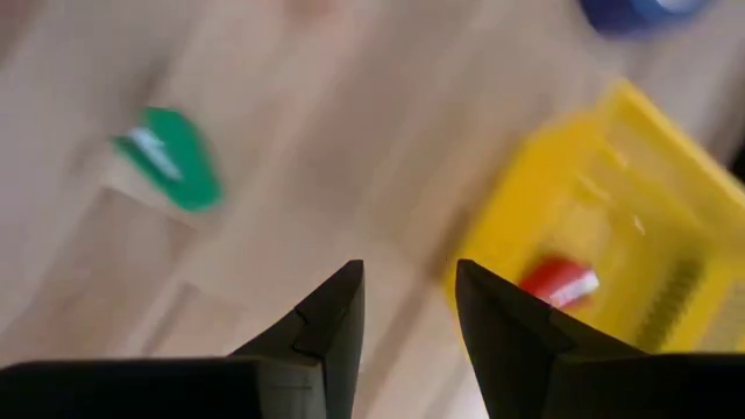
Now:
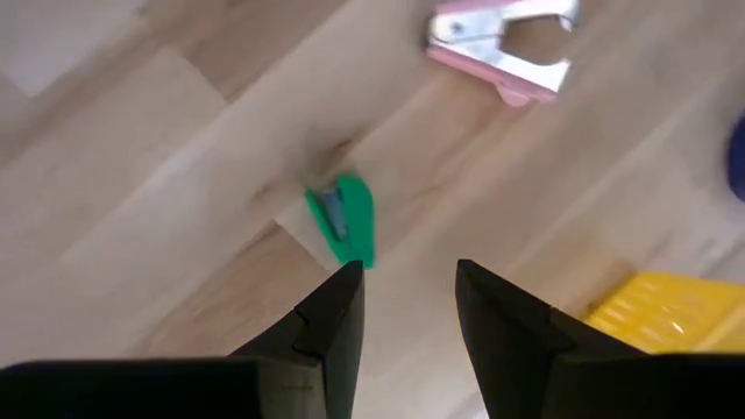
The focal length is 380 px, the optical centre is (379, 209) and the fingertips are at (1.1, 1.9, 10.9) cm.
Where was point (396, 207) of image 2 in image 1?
[232, 136]
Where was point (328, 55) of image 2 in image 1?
out of view
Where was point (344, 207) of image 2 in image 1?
[165, 145]
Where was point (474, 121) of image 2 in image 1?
[284, 28]
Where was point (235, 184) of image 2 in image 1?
[43, 157]
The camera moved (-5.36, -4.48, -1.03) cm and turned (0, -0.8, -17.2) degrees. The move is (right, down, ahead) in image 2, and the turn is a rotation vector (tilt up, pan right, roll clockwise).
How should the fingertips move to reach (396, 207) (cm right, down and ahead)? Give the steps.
Same point in image 1: (232, 136)
Lens distortion: small
Corrected for the turn = (232, 136) rotated by (0, 0.8, 17.2) degrees = (266, 97)
Disparity in x = 266 - 396 = -130 px
Pixels from centre = 266 - 379 = -113 px
Depth = (focal length * move right - pixels from centre * move ahead) / disparity = (380 * (-5.36) - (-113) * (-1.03)) / (-130) = (-2036.8 - 116.39) / (-130) = -2153.19 / (-130) = 16.6 cm
Right of the camera = (x - centre x) * depth / focal length = (396 - 379) * 16.6 / 380 = 0.7 cm
Down from the camera = (y - centre y) * depth / focal length = (207 - 209) * 16.6 / 380 = -0.1 cm
Offset = (right, down, depth) - fingertips = (0.7, -0.1, 16.6) - (1.1, 1.9, 10.9) = (-0.4, -2.0, 5.7) cm
Between the fingers? no
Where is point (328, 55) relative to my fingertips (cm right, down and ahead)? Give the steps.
Same point in image 1: out of view, so can't triangulate
Estimated depth: about 14.8 cm
Right of the camera = (x - centre x) * depth / focal length = (328 - 379) * 14.8 / 380 = -2.0 cm
Down from the camera = (y - centre y) * depth / focal length = (55 - 209) * 14.8 / 380 = -6.0 cm
Offset = (right, down, depth) - fingertips = (-2.0, -6.0, 14.8) - (1.1, 1.9, 10.9) = (-3.1, -7.9, 3.9) cm
Between the fingers? no
